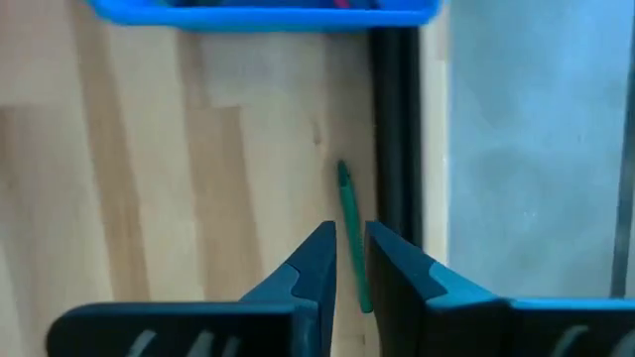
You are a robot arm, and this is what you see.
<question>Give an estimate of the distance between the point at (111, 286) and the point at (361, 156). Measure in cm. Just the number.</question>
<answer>14.9</answer>
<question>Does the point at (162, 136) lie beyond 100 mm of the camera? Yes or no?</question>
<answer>yes</answer>
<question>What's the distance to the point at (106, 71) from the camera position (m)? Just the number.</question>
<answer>0.151</answer>
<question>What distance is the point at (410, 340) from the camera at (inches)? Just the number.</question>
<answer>2.6</answer>
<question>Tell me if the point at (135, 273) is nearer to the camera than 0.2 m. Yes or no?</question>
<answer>yes</answer>
